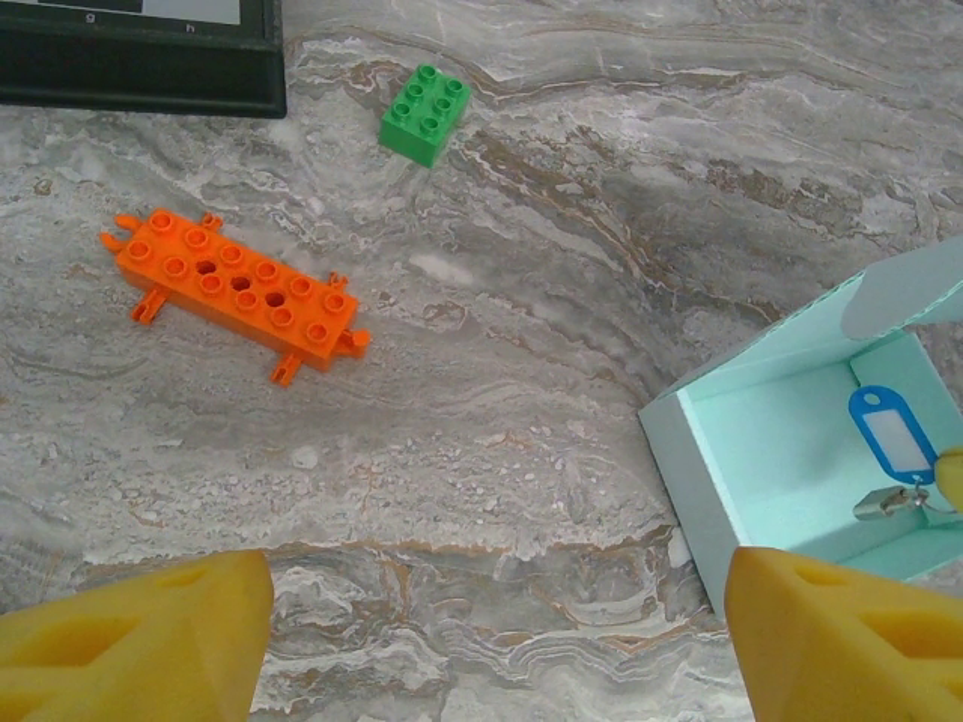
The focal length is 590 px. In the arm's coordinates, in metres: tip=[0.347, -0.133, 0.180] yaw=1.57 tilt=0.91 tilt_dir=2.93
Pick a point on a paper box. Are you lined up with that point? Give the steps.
Paper box: at (763, 458)
Spot straight below the gripper: (392, 613)
Error right in the image ≈ 0.186 m
Error up in the image ≈ 0.075 m
Image right, in the arm's axes = (cos(yaw), sin(yaw)) = (cos(1.57), sin(1.57)) = (0.001, 1.000)
Image up, in the arm's axes = (-sin(yaw), cos(yaw)) = (-1.000, 0.001)
Move = error right × image right + error up × image up = 0.186 × (0.001, 1.000) + 0.075 × (-1.000, 0.001) = (-0.075, 0.186) m
New position = tip + move = (0.347, -0.133) + (-0.075, 0.186) = (0.272, 0.053) m
Length of the move = √((-0.075)² + 0.186²) = 0.201 m
Lined up (within 0.02 m)? 0.201 ≥ 0.02, so no
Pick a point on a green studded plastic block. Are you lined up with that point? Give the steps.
Green studded plastic block: at (423, 116)
Spot straight below the gripper: (392, 613)
Error right in the image ≈ -0.003 m
Error up in the image ≈ 0.240 m
Image right, in the arm's axes = (cos(yaw), sin(yaw)) = (cos(1.57), sin(1.57)) = (0.001, 1.000)
Image up, in the arm's axes = (-sin(yaw), cos(yaw)) = (-1.000, 0.001)
Move = error right × image right + error up × image up = -0.003 × (0.001, 1.000) + 0.240 × (-1.000, 0.001) = (-0.240, -0.003) m
New position = tip + move = (0.347, -0.133) + (-0.240, -0.003) = (0.107, -0.136) m
Length of the move = √((-0.240)² + (-0.003)²) = 0.240 m
Lined up (within 0.02 m)? 0.240 ≥ 0.02, so no
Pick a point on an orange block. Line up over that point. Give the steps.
Orange block: at (182, 262)
Spot straight below the gripper: (392, 613)
Error right in the image ≈ -0.100 m
Error up in the image ≈ 0.134 m
Image right, in the arm's axes = (cos(yaw), sin(yaw)) = (cos(1.57), sin(1.57)) = (0.001, 1.000)
Image up, in the arm's axes = (-sin(yaw), cos(yaw)) = (-1.000, 0.001)
Move = error right × image right + error up × image up = -0.100 × (0.001, 1.000) + 0.134 × (-1.000, 0.001) = (-0.134, -0.100) m
New position = tip + move = (0.347, -0.133) + (-0.134, -0.100) = (0.213, -0.233) m
Length of the move = √((-0.134)² + (-0.100)²) = 0.167 m
Lined up before moving (within 0.02 m)? 0.167 ≥ 0.02, so no
